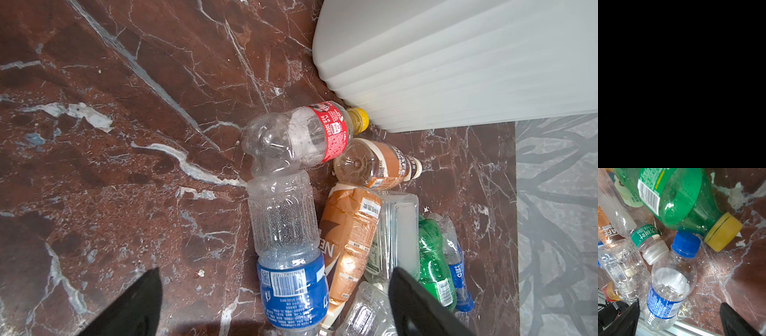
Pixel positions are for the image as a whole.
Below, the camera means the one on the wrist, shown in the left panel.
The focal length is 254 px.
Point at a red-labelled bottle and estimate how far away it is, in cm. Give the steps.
Pixel: (305, 138)
Edges: (243, 150), (352, 128)
Span in the image = sqrt((352 - 243)**2 + (150 - 128)**2) = 111 px
Actual span ~ 11.5 cm
Distance from the camera = focal length * actual span / span in the image = 254 * 11.5 / 111 = 26.3 cm
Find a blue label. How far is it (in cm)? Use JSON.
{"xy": [294, 294], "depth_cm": 21.2}
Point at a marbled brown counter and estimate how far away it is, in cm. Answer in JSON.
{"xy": [72, 111], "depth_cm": 19.6}
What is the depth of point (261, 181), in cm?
22.5
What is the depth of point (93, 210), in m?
0.195
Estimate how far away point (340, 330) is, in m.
0.262
